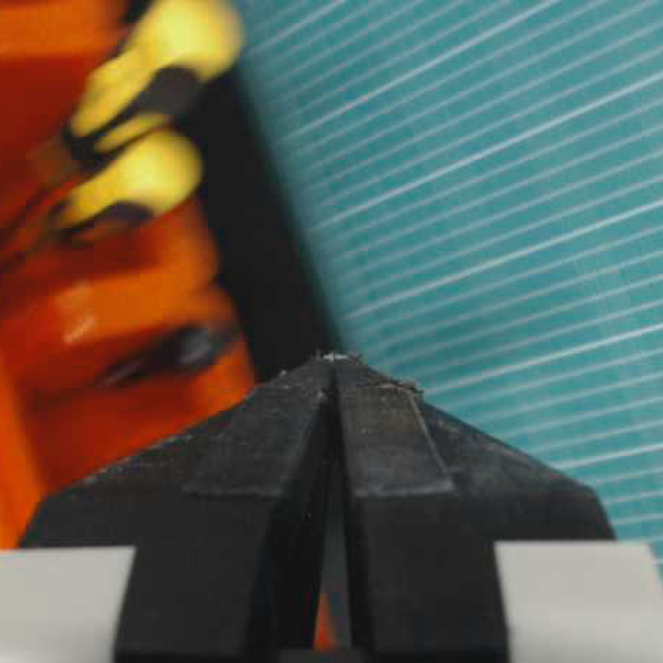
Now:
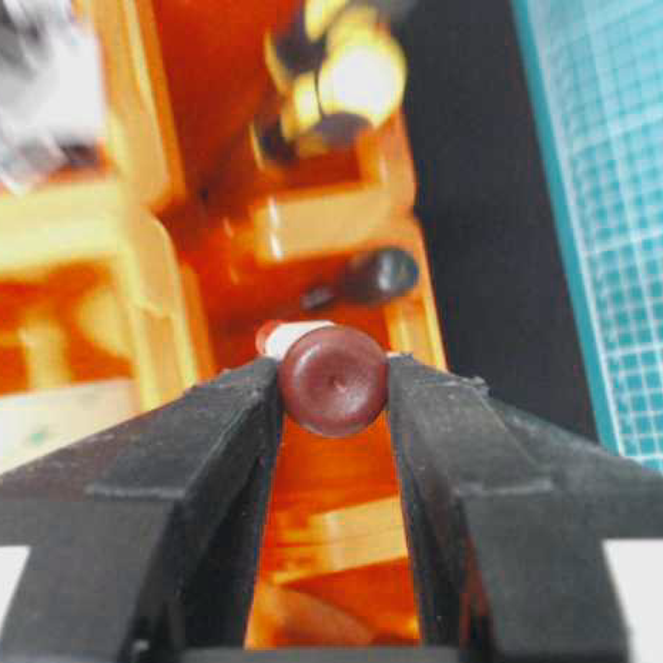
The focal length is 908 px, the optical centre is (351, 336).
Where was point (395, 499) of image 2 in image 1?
hidden
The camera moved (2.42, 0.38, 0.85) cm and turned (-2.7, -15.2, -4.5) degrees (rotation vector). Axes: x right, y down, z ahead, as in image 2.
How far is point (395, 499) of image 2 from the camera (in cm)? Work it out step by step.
In image 1: hidden, so can't triangulate
Depth ≈ 31.1 cm
